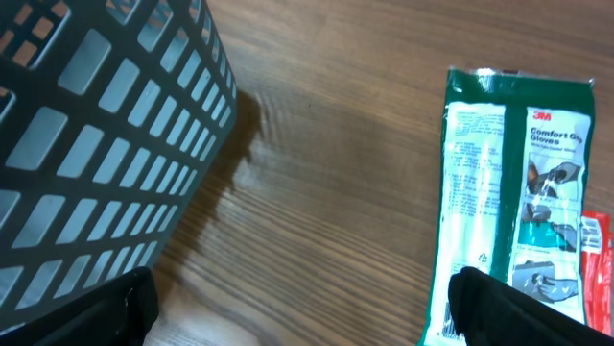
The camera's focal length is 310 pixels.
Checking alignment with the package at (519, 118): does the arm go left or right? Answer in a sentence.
To bring the tool in line with the package at (519, 118), nudge it right.
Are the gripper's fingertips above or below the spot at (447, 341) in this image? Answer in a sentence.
In the image, the gripper's fingertips are above the spot at (447, 341).
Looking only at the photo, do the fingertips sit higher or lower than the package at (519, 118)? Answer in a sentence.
The fingertips are lower in the photo.
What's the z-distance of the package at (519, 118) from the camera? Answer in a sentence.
The camera is separated from the package at (519, 118) by 30 centimetres.
